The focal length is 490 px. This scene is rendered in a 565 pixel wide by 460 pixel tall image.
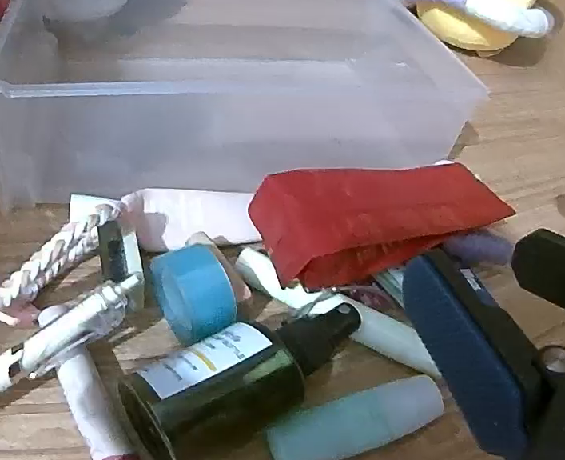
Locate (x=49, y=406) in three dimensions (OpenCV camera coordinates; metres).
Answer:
(-0.086, 0.074, 0.169)

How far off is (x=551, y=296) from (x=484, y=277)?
0.447ft

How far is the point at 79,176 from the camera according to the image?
0.219m

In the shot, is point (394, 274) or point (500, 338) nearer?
point (500, 338)

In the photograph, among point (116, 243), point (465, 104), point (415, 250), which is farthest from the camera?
point (465, 104)

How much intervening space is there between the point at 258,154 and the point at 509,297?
16.0 centimetres

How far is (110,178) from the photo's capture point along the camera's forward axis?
22.7 centimetres

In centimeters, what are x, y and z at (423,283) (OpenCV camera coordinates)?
(3.1, 1.3, 10.5)

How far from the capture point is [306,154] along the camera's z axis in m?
0.251

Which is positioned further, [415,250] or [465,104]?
[465,104]

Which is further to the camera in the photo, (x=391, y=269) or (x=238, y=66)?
(x=238, y=66)

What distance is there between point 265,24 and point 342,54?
7.5cm

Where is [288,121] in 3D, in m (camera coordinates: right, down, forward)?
(0.003, -0.051, 0.228)

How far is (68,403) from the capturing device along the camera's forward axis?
0.172 m

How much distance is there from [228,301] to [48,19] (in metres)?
0.249

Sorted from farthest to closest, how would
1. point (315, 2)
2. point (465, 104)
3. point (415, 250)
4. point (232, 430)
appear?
point (315, 2) > point (465, 104) > point (415, 250) > point (232, 430)

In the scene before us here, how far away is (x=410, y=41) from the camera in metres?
0.309

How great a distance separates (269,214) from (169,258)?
0.057 m

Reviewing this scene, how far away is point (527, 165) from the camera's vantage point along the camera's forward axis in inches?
13.52

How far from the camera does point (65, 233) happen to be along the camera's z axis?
20.8 cm

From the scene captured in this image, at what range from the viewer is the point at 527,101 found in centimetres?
41.6

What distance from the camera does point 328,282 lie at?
21.0cm

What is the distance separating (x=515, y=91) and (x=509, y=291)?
0.828 ft
